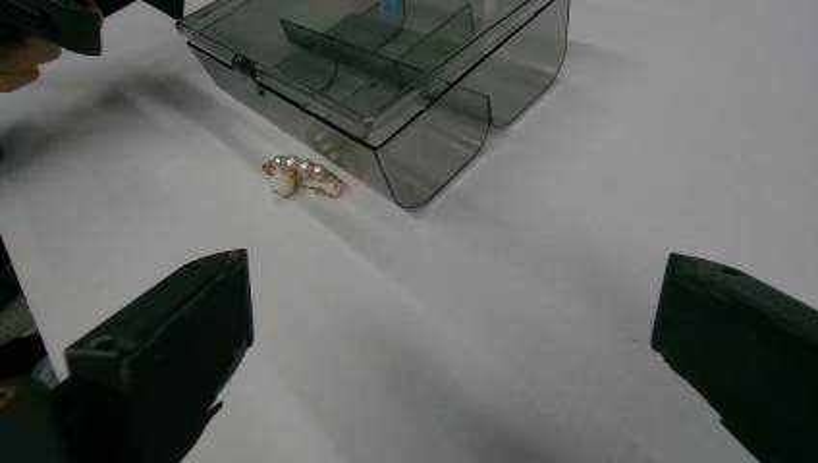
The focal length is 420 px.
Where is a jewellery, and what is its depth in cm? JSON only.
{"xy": [294, 172], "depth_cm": 21.6}
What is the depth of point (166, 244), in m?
0.218
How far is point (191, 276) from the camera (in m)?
0.070
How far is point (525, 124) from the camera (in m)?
0.205
